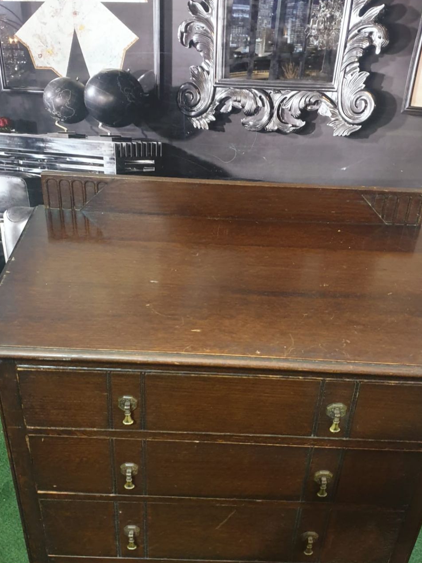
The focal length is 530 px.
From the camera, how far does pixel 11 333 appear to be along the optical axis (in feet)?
4.01

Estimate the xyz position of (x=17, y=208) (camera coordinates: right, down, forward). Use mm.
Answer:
(-979, -367, 2656)

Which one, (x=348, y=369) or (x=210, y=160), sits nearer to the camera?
(x=348, y=369)

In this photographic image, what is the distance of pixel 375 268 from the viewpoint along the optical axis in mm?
1587

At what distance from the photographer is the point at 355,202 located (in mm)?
1872

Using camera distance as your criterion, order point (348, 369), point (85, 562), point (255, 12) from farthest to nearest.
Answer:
point (255, 12)
point (85, 562)
point (348, 369)

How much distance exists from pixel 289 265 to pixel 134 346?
1.96ft

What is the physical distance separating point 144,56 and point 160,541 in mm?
1856

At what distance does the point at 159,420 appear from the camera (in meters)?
1.35

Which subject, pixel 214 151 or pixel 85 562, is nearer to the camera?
pixel 85 562

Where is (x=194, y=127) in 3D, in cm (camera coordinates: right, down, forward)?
(-7, -68, 233)

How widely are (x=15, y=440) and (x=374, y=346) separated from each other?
949 mm

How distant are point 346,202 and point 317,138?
0.57 m

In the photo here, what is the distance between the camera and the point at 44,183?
1.78 m

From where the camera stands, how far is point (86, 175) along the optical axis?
182 centimetres

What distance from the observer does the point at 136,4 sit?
2131 mm

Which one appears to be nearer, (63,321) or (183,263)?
(63,321)

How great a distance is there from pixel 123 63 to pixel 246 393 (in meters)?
1.59

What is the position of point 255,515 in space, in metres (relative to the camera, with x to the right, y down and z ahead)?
(0.13, 0.69, 1.54)

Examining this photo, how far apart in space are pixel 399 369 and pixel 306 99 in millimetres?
1438

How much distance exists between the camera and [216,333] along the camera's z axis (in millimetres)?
1256

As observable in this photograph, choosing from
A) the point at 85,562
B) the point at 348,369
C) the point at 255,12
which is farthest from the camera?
the point at 255,12

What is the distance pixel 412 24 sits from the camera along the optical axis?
212cm
